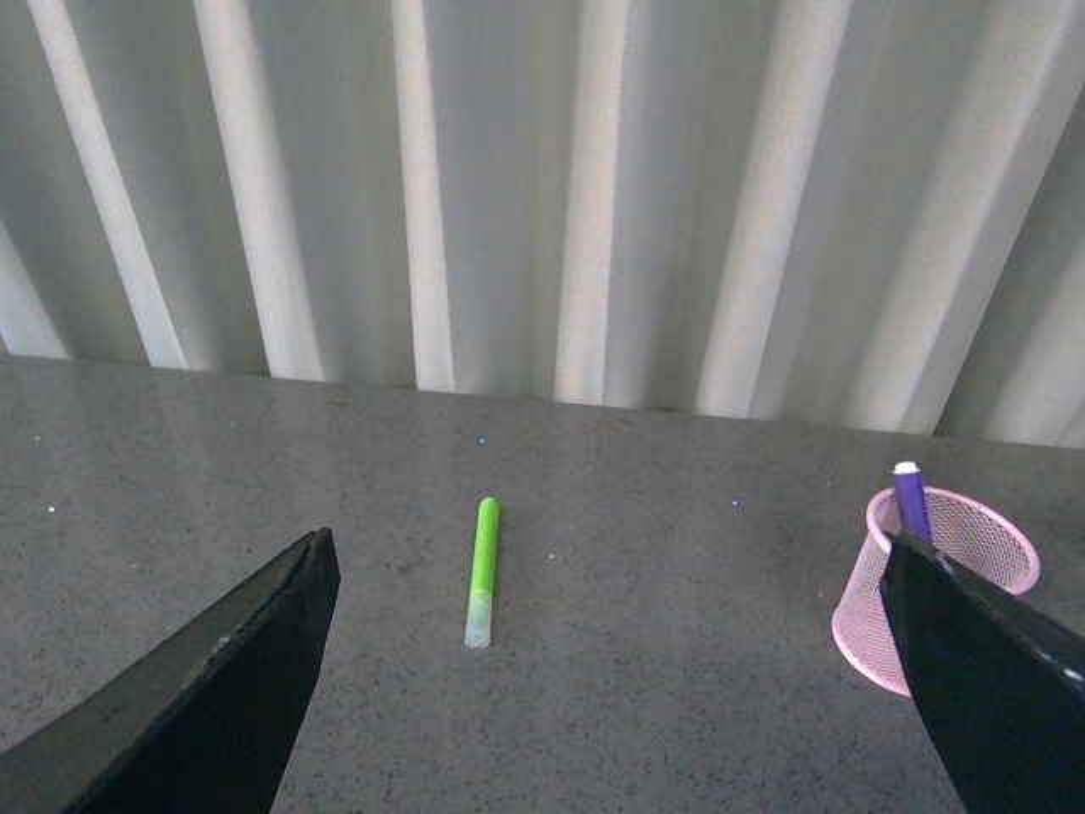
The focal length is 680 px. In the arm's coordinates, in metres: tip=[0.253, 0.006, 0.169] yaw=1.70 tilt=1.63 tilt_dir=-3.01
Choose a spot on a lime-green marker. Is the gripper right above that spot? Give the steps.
Lime-green marker: at (484, 572)
Going straight down, the gripper lands: below the picture
Error right in the picture ≈ -0.041 m
Error up in the picture ≈ 0.291 m
Picture right, in the arm's axes = (cos(yaw), sin(yaw)) = (cos(1.70), sin(1.70)) = (-0.129, 0.992)
Picture up, in the arm's axes = (-sin(yaw), cos(yaw)) = (-0.992, -0.129)
Move = error right × picture right + error up × picture up = -0.041 × (-0.129, 0.992) + 0.291 × (-0.992, -0.129) = (-0.283, -0.078) m
Target = tip + move = (0.253, 0.006) + (-0.283, -0.078) = (-0.030, -0.072) m
Length of the move = √((-0.283)² + (-0.078)²) = 0.294 m
Lined up (within 0.02 m)? 0.294 ≥ 0.02, so no
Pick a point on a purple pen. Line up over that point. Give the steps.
Purple pen: at (912, 499)
Going straight down, the gripper lands: below the picture
Error right in the picture ≈ 0.220 m
Error up in the picture ≈ 0.259 m
Picture right, in the arm's axes = (cos(yaw), sin(yaw)) = (cos(1.70), sin(1.70)) = (-0.129, 0.992)
Picture up, in the arm's axes = (-sin(yaw), cos(yaw)) = (-0.992, -0.129)
Move = error right × picture right + error up × picture up = 0.220 × (-0.129, 0.992) + 0.259 × (-0.992, -0.129) = (-0.285, 0.185) m
Target = tip + move = (0.253, 0.006) + (-0.285, 0.185) = (-0.032, 0.191) m
Length of the move = √((-0.285)² + 0.185²) = 0.340 m
Lined up to begin with (within 0.02 m)? 0.340 ≥ 0.02, so no
